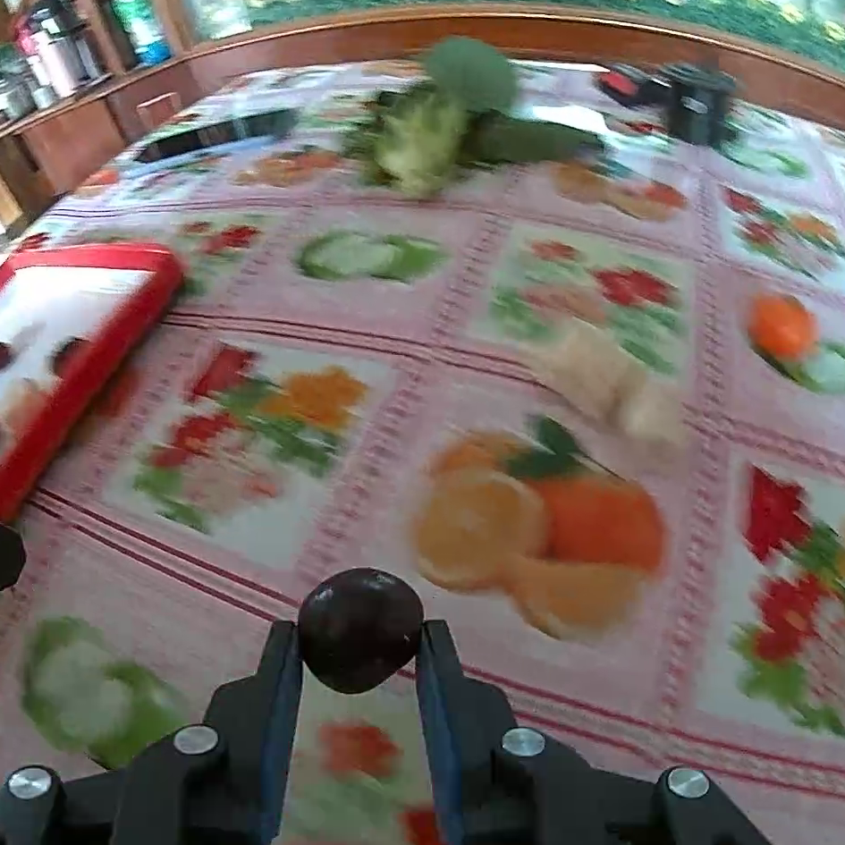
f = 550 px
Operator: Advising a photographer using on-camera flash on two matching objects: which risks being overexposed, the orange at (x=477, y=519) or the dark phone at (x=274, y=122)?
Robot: the orange
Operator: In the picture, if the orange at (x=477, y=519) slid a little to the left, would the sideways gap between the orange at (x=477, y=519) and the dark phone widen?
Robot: no
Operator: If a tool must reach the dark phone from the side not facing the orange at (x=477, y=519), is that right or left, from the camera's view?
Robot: left
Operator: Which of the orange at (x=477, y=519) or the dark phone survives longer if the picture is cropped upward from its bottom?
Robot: the dark phone
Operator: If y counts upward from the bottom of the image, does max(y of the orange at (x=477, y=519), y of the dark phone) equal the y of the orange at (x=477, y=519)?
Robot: no
